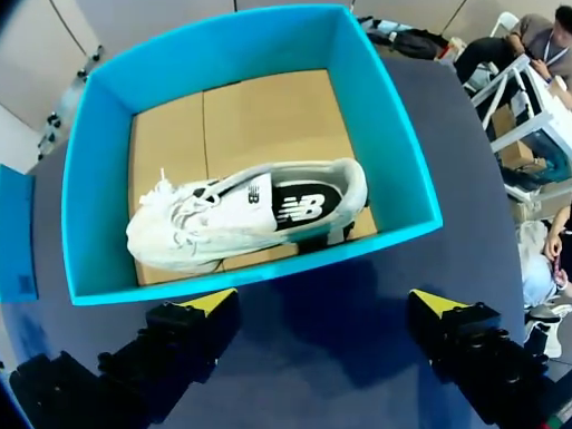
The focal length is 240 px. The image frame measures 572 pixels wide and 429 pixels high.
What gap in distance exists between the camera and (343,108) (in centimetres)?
31.5

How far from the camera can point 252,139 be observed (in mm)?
323

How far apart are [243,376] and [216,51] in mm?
452

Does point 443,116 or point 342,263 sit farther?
point 443,116

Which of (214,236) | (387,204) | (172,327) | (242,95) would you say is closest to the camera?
(172,327)

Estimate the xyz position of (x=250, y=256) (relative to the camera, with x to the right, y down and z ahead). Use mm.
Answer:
(-47, 54, 299)

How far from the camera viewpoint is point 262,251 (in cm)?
30.0

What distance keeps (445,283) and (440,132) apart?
265mm

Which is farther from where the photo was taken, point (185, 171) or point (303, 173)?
point (185, 171)

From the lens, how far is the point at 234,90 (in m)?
0.334

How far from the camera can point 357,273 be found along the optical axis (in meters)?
0.297

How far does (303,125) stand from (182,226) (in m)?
0.219

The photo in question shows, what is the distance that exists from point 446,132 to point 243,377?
0.525 meters

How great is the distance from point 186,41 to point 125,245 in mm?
287

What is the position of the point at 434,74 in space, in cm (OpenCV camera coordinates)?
(30.1, -30.1, 35.7)

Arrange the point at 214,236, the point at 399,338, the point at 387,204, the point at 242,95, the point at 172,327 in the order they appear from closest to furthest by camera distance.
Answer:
the point at 172,327 < the point at 214,236 < the point at 387,204 < the point at 399,338 < the point at 242,95

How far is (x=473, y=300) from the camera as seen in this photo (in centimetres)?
28.3

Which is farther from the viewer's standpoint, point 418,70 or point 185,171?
point 418,70

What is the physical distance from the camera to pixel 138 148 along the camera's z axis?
0.321 m

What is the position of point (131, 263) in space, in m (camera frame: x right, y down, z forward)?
(-0.232, 0.072, 0.287)

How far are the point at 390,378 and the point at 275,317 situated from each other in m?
0.204

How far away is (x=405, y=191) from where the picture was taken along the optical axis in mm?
208

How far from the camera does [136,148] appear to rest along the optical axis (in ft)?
1.052
